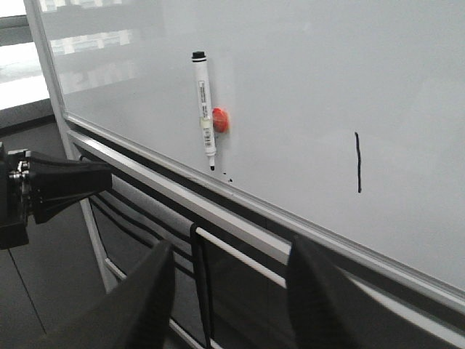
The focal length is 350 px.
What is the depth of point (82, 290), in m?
1.20
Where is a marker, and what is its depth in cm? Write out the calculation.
Position in the image: (199, 58)
Endpoints: (198, 52), (213, 169)
Apparent size = √((213 − 198)² + (169 − 52)²) = 118 px
True size ≈ 14.4 cm
Distance = focal length × true size ÷ apparent size = 350 × 14.4 ÷ 118 = 42.7 cm
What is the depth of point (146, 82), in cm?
49.6
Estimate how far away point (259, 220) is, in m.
0.44
